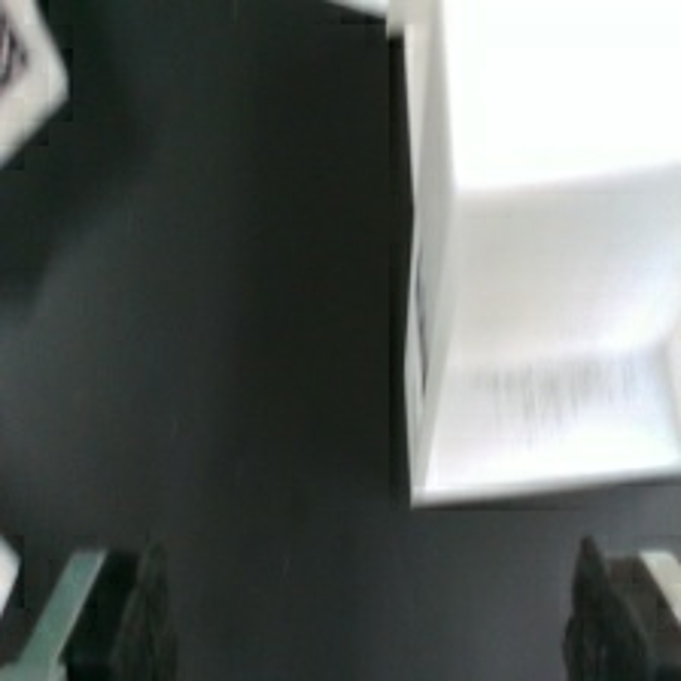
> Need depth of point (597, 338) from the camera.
around 0.174 m
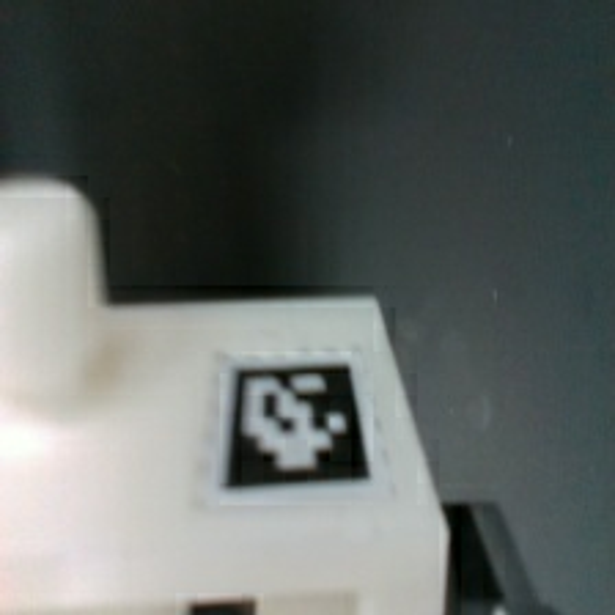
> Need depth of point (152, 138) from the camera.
around 0.134 m
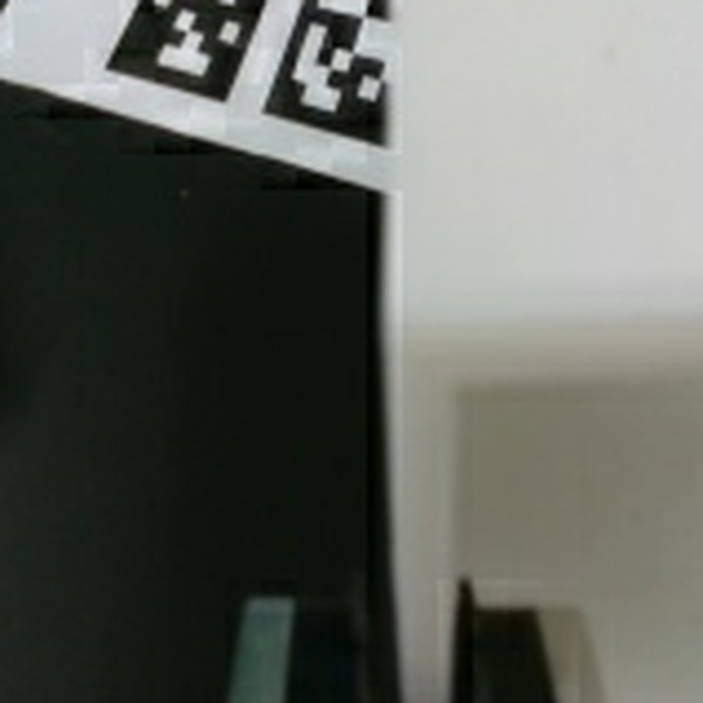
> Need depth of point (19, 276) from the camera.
around 0.214 m
